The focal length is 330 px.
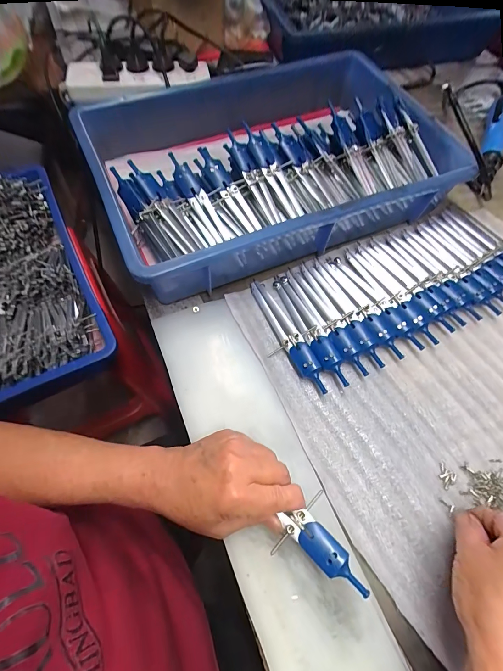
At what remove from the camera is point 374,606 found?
260mm

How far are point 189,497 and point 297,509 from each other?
8.3 centimetres

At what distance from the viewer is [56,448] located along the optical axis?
261 mm

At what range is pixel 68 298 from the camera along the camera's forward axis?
530 mm

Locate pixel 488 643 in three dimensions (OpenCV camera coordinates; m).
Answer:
(0.138, 0.180, 0.193)

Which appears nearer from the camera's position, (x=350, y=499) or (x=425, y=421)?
(x=350, y=499)

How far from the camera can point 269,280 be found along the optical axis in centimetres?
39.5

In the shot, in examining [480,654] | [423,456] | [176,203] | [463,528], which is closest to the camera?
[480,654]

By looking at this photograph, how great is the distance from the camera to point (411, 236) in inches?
17.30

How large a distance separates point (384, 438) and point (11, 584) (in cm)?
29.4

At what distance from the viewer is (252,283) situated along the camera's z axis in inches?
15.25

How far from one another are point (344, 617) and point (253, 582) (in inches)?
2.86

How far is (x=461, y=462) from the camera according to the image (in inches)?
12.25

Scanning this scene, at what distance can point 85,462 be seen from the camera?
25.6cm

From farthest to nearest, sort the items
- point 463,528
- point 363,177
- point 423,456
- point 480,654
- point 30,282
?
point 30,282 > point 363,177 > point 423,456 > point 463,528 > point 480,654

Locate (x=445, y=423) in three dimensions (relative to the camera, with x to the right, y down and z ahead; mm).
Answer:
(192, 87, 328)

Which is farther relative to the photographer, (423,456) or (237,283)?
(237,283)

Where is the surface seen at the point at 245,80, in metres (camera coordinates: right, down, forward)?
(-0.009, -0.354, 0.459)

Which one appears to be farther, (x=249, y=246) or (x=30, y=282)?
(x=30, y=282)

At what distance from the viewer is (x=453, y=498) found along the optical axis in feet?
0.975

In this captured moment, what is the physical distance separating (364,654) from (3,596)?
240 mm

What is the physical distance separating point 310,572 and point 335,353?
0.622 feet

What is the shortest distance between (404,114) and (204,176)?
26.3cm
